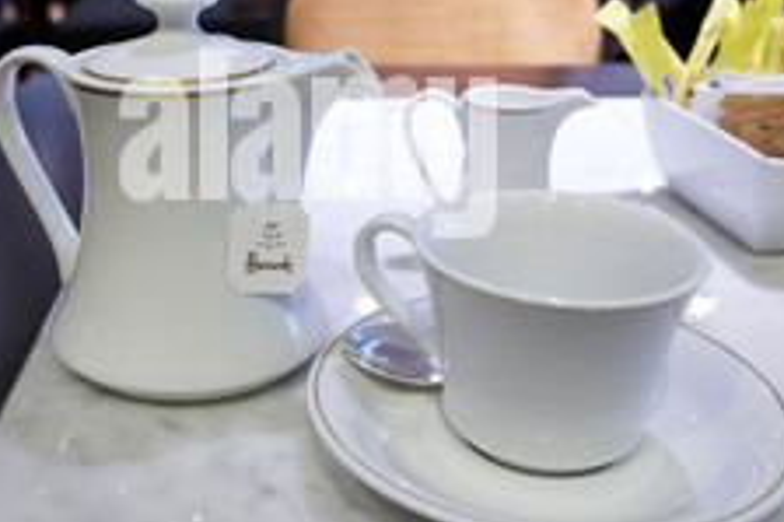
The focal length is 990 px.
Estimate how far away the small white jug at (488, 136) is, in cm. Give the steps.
Edge pixels: (402, 120), (594, 104)
Real size ≈ 11.7 cm
Apparent size = √((594 − 402)² + (120 − 104)²) = 193 px
Distance = focal length × real size / apparent size = 990 × 11.7 / 193 = 60.0 cm
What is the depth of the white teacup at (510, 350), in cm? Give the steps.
Edge pixels: (353, 263), (710, 263)
Real size ≈ 13.8 cm
Apparent size = 710 − 353 = 357 px
Distance = focal length × real size / apparent size = 990 × 13.8 / 357 = 38.3 cm
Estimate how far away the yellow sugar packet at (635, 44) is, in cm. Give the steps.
Edge pixels: (605, 1), (672, 92)
Real size ≈ 8.2 cm
Apparent size = √((672 − 605)² + (92 − 1)²) = 113 px
Distance = focal length × real size / apparent size = 990 × 8.2 / 113 = 71.8 cm
